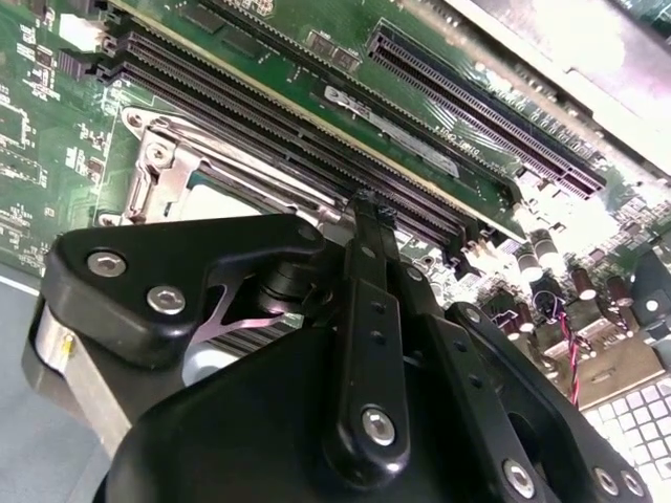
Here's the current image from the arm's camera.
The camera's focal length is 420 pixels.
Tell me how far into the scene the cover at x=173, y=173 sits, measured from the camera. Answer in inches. It's 6.1 inches away.
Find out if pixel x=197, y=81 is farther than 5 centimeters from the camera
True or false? True
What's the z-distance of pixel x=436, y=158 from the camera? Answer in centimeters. Estimated at 12.7 centimeters.
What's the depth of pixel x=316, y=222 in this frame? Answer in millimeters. I'd estimate 161 millimeters.
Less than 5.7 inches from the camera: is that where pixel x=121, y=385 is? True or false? True
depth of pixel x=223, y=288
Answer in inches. Pixel x=223, y=288 sits about 3.7 inches away.
